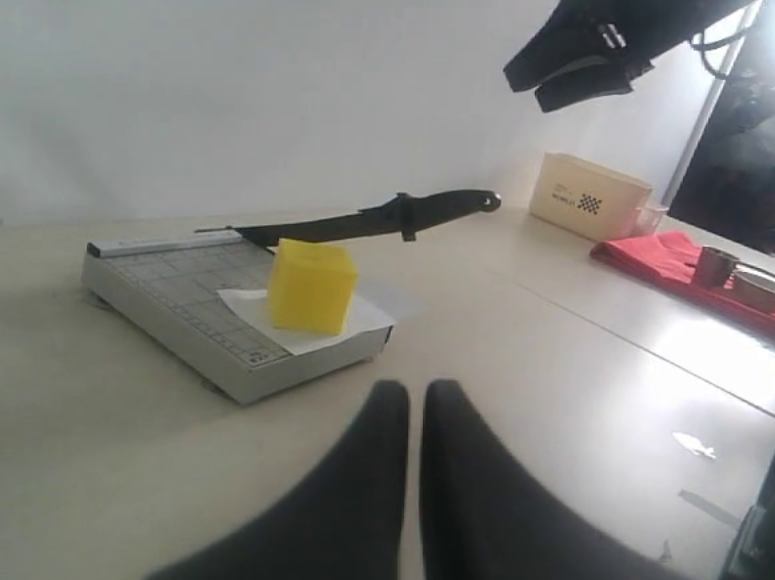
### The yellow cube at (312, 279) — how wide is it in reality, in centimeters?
7.3 cm

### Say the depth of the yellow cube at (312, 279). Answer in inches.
21.4 in

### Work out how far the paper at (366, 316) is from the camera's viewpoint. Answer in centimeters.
62.1 cm

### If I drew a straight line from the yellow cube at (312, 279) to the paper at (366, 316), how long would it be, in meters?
0.093 m

